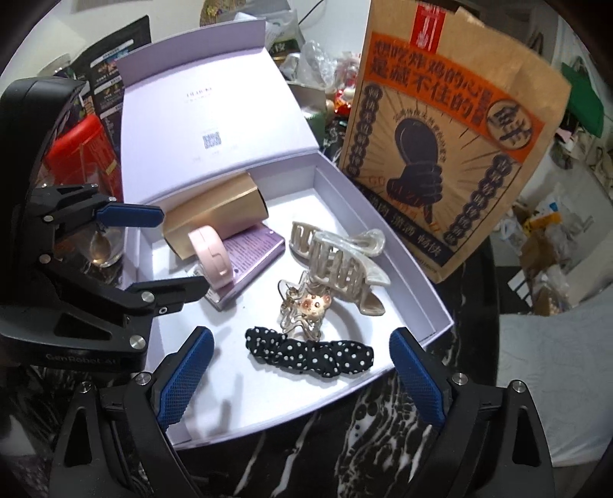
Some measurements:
Is point <392, 208> less than 20 inches from the camera? Answer: Yes.
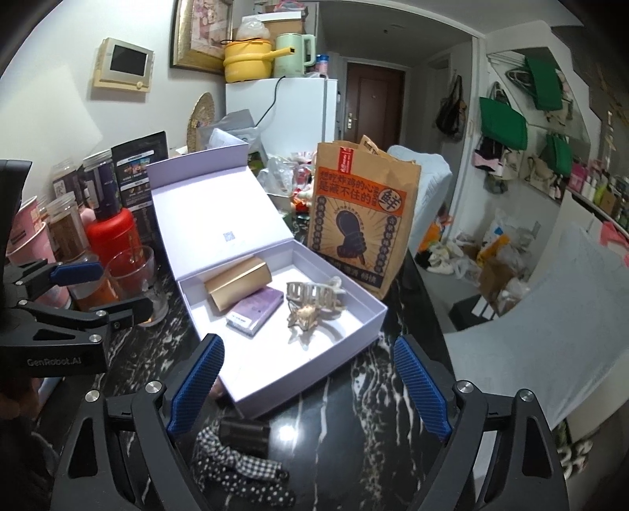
Is point <192, 159> less than 30 inches from the camera? Answer: Yes.
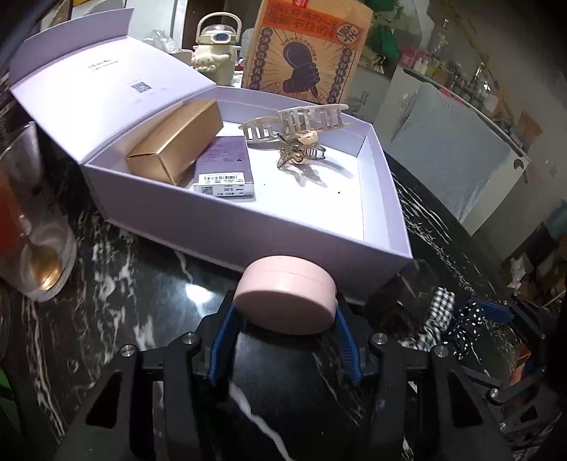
Is point <182, 169> less than 3 inches from the camera? Answer: No.
